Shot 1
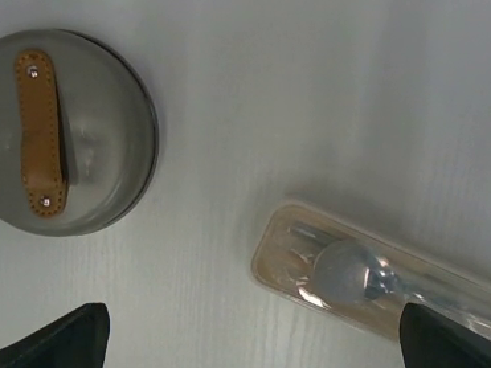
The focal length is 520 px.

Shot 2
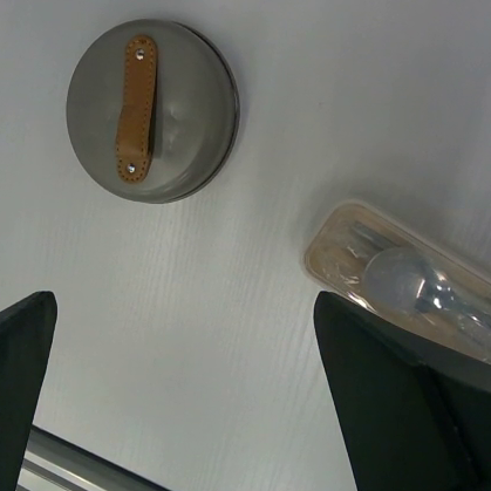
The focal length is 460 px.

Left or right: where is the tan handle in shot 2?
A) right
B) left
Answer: B
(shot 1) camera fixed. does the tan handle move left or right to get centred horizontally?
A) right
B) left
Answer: A
